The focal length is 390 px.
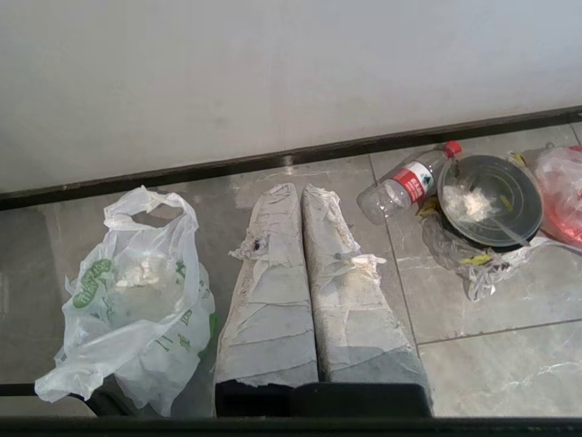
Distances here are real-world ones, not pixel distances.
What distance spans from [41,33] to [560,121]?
880 millimetres

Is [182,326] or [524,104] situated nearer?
[182,326]

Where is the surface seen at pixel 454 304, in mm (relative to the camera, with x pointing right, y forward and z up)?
(271, 666, -143)

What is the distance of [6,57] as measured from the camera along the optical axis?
16.53 inches

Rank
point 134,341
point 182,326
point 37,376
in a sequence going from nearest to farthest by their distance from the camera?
point 134,341 → point 182,326 → point 37,376

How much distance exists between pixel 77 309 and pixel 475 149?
2.391ft

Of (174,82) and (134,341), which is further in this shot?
(174,82)

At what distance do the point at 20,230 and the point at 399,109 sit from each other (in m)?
0.733

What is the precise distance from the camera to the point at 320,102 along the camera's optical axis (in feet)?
2.016

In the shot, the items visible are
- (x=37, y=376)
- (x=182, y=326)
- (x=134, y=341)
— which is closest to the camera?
(x=134, y=341)

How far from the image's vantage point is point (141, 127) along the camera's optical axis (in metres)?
0.589

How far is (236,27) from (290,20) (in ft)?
0.204

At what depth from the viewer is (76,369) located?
1.050 ft

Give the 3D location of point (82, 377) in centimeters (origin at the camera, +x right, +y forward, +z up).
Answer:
(-17.3, 31.4, -13.2)

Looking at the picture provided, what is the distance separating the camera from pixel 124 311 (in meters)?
0.514

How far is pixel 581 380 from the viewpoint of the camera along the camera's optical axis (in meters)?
0.679

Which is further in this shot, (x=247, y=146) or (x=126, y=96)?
(x=247, y=146)

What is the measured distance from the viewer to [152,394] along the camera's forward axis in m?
0.497

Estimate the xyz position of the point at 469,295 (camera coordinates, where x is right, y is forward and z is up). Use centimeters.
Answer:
(29.7, 67.2, -12.8)

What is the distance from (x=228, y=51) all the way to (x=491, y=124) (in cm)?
54.7

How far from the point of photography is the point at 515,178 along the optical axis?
2.234ft

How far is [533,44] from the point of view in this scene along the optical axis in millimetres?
576

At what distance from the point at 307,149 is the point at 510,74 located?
345 mm
